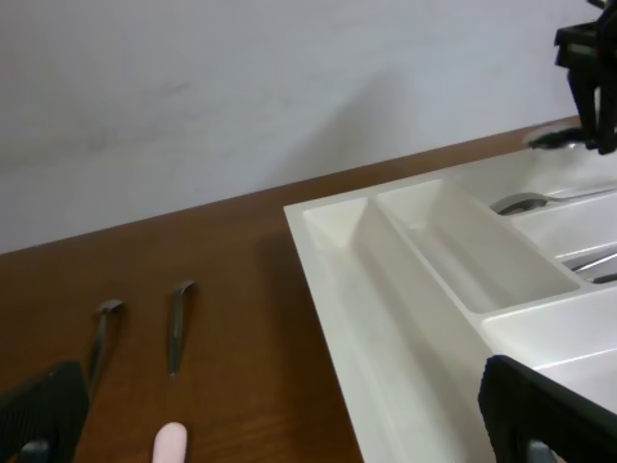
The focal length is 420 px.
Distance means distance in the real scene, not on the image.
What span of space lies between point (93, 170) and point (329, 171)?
0.339 metres

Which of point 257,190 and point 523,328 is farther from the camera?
point 257,190

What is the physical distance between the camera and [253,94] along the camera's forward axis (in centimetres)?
56.8

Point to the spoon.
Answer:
(523, 202)

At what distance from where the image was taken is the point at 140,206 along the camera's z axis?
59.8cm

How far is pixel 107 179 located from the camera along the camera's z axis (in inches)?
22.48

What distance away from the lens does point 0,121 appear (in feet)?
1.666

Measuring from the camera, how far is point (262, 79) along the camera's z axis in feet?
1.841

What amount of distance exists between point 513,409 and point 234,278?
1.216 feet

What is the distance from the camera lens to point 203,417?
29.2 centimetres

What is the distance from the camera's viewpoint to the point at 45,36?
482 mm

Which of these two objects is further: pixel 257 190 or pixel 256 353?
pixel 257 190

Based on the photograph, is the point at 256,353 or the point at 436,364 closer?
the point at 436,364

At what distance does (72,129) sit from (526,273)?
0.547m

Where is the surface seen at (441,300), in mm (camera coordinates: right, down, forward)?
(95, 49, 305)

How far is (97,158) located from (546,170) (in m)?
0.557

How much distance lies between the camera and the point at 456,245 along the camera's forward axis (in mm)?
427

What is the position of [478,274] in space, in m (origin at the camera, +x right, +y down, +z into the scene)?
(0.154, 0.039, 0.387)
